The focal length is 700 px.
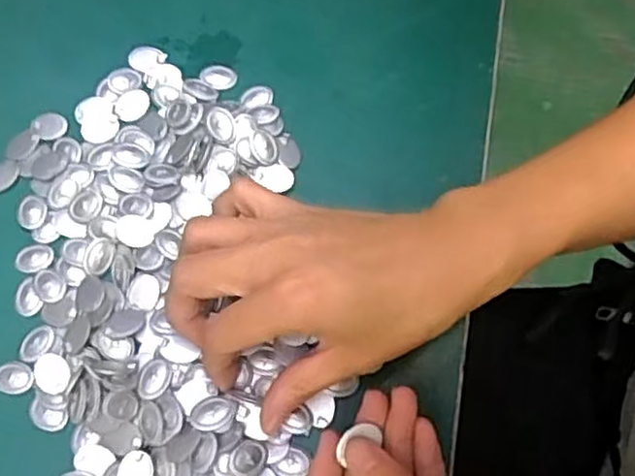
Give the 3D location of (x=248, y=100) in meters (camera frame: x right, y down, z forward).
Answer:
(-0.038, -0.075, 0.382)

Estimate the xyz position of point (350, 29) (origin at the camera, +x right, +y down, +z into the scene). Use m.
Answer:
(0.019, -0.120, 0.407)

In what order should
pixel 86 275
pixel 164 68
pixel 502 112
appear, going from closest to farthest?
pixel 86 275
pixel 164 68
pixel 502 112

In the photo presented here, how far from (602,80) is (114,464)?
1.224 meters

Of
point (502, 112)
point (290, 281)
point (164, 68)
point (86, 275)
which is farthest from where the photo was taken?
point (502, 112)

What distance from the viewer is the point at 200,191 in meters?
0.350

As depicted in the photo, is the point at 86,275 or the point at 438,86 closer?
the point at 86,275

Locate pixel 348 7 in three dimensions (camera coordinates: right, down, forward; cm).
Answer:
(1.8, -13.5, 41.4)

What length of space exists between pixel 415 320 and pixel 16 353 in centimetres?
18.9

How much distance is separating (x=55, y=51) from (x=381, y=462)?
0.922 feet

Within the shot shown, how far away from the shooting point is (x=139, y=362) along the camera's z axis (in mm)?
321

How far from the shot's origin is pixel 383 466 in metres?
0.255

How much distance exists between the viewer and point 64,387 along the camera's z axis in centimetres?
31.7

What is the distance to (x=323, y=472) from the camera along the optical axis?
268mm

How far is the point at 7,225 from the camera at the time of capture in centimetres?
35.1

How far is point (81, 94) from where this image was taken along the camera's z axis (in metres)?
0.377

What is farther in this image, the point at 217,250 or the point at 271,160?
the point at 271,160

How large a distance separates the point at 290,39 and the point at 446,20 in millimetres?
90

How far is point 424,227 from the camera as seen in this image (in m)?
0.290

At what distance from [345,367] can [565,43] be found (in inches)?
47.35

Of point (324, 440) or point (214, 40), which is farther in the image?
point (214, 40)

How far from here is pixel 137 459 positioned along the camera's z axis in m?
0.306

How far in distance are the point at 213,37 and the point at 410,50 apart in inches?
4.38
